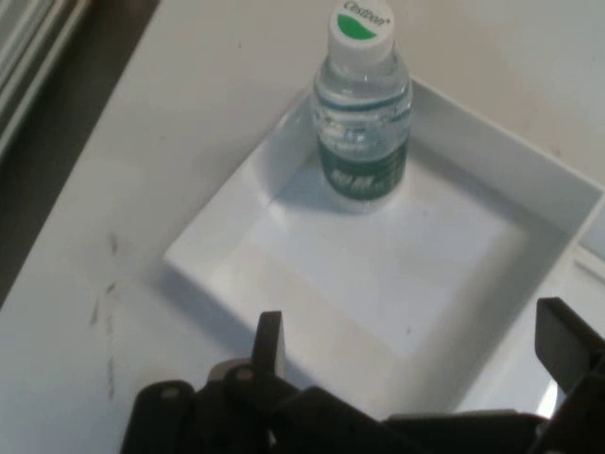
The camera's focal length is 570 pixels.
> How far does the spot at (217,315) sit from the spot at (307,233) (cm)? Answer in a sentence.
The straight-line distance between the spot at (307,233) and the spot at (217,315) is 9.0 centimetres.
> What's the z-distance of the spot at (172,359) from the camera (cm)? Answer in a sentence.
The z-distance from the camera to the spot at (172,359) is 40.9 centimetres.
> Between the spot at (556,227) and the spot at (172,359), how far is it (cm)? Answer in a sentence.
The real-world distance between the spot at (172,359) and the spot at (556,227) is approximately 29.2 centimetres.
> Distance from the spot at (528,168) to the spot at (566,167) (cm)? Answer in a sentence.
The segment joining the spot at (566,167) and the spot at (528,168) has a length of 2.5 centimetres.
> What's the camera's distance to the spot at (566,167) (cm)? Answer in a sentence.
The estimated depth of the spot at (566,167) from the camera is 37.9 centimetres.
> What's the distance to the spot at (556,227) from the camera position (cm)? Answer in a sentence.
The range from the camera to the spot at (556,227) is 41.8 centimetres.
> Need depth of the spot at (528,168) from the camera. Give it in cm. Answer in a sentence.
Seen from the camera, the spot at (528,168) lies at a depth of 39.7 centimetres.
